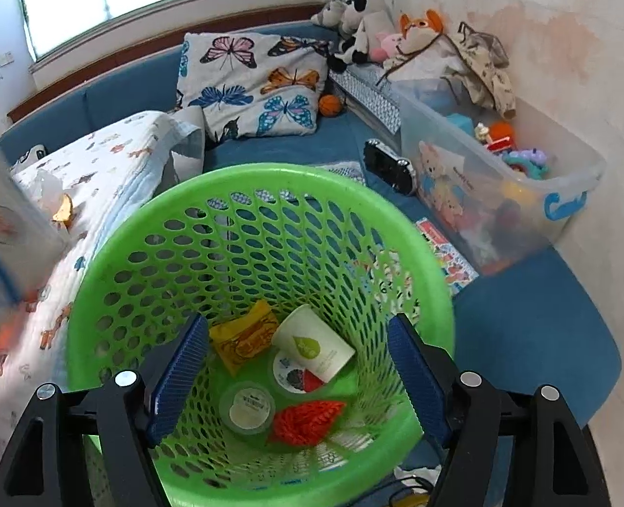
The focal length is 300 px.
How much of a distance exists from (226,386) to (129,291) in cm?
19.2

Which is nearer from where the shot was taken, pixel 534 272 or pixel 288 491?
pixel 288 491

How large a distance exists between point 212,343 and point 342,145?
72.7 centimetres

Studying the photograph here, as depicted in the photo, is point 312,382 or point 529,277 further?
point 529,277

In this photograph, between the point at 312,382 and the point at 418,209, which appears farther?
the point at 418,209

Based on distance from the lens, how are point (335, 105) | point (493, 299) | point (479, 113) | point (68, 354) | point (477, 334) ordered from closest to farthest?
point (68, 354) < point (477, 334) < point (493, 299) < point (479, 113) < point (335, 105)

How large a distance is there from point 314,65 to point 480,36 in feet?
2.191

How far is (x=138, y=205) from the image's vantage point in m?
0.277

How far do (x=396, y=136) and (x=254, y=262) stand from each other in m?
0.587

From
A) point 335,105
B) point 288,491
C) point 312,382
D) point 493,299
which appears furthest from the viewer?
point 335,105

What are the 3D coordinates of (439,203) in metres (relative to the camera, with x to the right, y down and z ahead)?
(0.266, -0.102, 0.581)

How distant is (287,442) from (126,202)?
0.324 meters

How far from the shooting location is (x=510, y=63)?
1.633 ft

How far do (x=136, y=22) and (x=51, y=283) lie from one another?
192.3 centimetres

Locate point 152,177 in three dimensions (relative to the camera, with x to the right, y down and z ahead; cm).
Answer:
(-20.0, -9.4, 33.1)

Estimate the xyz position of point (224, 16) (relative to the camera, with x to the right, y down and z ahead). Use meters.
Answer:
(-0.476, -1.324, 1.246)

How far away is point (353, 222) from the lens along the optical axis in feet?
0.812

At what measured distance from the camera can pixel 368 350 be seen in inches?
11.94

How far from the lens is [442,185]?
54.9 cm

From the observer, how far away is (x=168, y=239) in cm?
25.8

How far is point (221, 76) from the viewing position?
93.1cm

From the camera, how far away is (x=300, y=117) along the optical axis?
0.950m

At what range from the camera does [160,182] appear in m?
0.346
